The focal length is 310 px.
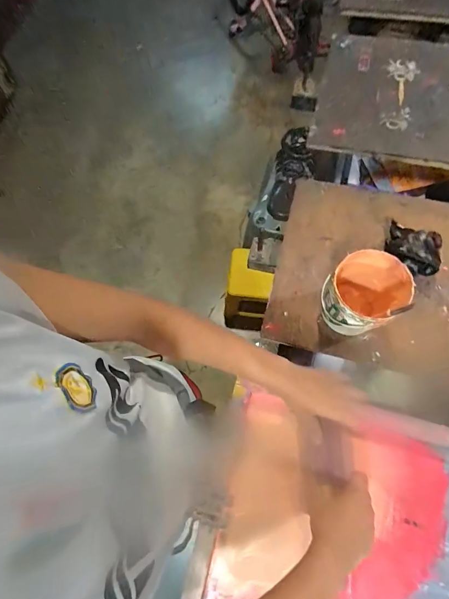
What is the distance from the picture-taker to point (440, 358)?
0.62 meters

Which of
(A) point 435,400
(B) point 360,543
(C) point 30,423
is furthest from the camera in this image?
(A) point 435,400

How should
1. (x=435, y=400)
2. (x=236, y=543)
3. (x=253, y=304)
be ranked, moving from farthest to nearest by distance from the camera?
(x=253, y=304) > (x=435, y=400) > (x=236, y=543)

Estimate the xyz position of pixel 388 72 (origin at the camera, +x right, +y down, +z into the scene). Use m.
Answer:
(0.438, -0.607, 0.914)

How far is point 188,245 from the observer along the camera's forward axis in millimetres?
1881

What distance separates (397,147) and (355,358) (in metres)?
0.57

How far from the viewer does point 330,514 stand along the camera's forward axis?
16.85 inches

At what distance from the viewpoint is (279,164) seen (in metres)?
1.68

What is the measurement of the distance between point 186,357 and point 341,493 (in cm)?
30.0

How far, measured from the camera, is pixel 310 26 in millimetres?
2280

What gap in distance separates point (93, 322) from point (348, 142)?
0.78 metres

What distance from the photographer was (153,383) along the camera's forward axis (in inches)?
17.93

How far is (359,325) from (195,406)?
0.32 metres

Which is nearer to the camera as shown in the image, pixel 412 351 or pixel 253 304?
pixel 412 351

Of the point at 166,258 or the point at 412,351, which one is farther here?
the point at 166,258

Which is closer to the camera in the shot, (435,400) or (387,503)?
(387,503)

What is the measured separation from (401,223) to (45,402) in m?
0.75

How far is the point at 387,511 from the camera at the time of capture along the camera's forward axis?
0.51 m

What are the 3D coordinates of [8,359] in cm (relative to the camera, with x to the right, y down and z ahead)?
(-14.6, 4.1, 20.4)

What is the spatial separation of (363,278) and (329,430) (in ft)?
0.96

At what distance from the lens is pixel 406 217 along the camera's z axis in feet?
2.37

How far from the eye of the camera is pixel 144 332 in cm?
40.9

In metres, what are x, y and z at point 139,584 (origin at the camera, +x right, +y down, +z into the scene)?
(-0.080, 0.266, 0.271)
